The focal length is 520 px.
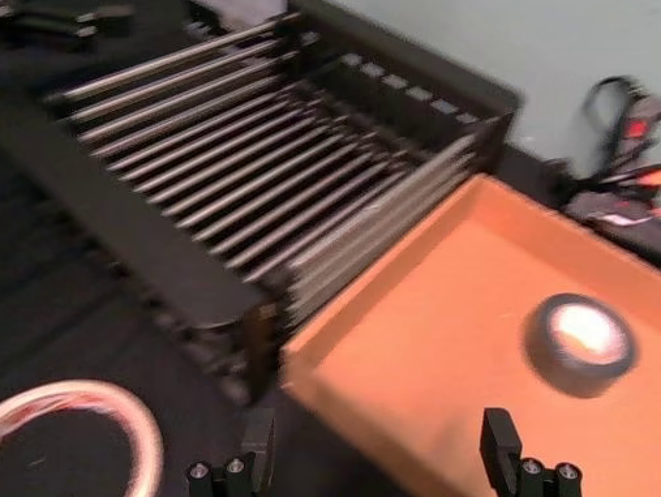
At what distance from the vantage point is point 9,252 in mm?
337

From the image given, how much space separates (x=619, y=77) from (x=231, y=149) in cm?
29.7

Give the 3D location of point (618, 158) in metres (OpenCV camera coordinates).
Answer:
(0.207, -0.065, 0.357)

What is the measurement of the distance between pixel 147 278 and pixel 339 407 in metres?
0.108

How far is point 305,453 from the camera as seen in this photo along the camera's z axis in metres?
0.257

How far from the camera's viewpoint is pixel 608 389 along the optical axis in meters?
0.291

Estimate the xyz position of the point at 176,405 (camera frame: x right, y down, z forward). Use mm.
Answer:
(-81, 82, 271)

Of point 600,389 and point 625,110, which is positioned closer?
point 600,389

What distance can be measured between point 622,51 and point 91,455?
1.391 feet

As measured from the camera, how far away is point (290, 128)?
430 millimetres

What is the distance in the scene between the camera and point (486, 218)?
374 mm

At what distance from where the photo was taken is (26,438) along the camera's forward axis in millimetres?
254

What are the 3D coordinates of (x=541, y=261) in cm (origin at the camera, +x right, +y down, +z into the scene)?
(15.1, 0.9, 35.9)

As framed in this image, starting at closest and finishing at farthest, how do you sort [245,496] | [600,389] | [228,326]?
1. [245,496]
2. [228,326]
3. [600,389]

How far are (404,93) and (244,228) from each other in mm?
161

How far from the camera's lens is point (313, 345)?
268 millimetres

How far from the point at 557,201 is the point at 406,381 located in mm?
221

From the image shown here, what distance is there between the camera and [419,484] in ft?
0.771

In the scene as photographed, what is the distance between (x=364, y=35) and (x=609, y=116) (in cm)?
20.1

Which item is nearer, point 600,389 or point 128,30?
point 600,389

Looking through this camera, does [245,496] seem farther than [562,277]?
No

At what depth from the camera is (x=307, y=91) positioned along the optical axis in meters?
0.464

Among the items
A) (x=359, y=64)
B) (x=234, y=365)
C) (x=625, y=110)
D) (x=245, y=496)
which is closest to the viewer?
(x=245, y=496)
